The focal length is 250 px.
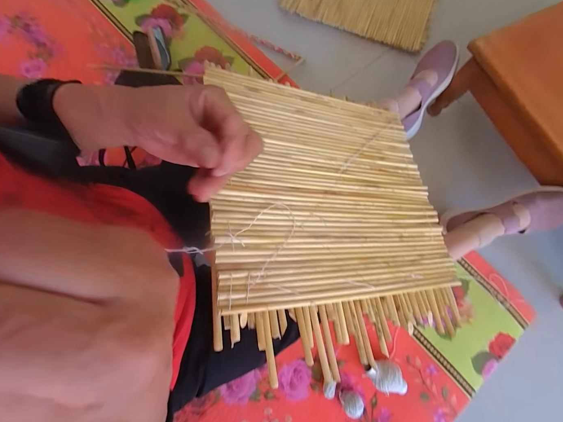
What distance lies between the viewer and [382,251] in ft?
1.436

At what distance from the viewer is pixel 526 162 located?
0.632 metres

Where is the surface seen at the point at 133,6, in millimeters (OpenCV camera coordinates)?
(-493, -679, 843)

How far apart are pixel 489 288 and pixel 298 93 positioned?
0.679 meters

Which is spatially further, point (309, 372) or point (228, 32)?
point (228, 32)

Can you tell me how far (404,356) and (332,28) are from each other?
1.003 m

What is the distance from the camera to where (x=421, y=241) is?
0.485 meters

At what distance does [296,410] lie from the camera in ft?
1.946

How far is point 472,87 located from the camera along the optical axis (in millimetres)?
638

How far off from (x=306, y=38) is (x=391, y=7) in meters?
0.304

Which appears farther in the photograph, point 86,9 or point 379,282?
point 86,9

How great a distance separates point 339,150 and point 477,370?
0.630 meters

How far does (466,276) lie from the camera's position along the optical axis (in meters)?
0.657

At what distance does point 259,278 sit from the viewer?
13.14 inches

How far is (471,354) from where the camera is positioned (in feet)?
1.988

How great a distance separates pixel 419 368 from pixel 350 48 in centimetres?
98.9

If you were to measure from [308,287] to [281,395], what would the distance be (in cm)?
41.2

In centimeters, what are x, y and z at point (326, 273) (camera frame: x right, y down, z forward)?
(6.7, 9.4, 37.5)

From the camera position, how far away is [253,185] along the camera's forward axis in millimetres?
394

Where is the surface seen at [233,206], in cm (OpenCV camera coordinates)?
(-7.0, -0.6, 36.4)

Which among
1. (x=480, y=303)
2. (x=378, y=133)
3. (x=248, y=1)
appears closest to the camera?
(x=378, y=133)

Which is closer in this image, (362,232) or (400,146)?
(362,232)

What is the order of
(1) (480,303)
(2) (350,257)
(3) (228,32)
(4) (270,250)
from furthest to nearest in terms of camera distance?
(3) (228,32) > (1) (480,303) > (2) (350,257) > (4) (270,250)
